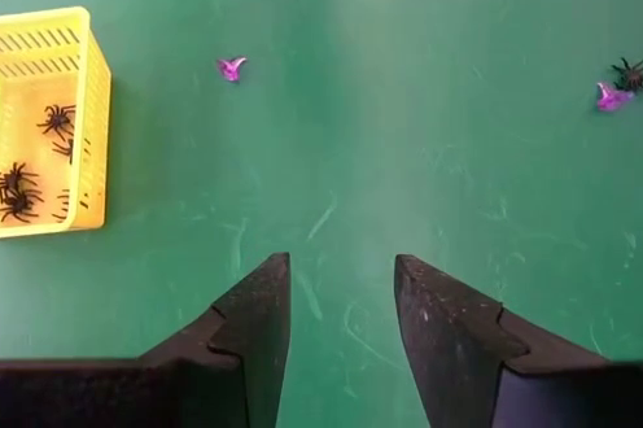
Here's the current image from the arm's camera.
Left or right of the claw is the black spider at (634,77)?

right

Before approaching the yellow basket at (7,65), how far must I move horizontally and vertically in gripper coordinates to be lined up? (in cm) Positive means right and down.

-23.5, -4.3

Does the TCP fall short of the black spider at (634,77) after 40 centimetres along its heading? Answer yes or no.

No.

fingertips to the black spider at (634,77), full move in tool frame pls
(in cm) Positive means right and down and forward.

22.5, -3.5, 21.4

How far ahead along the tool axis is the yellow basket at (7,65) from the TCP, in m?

0.229

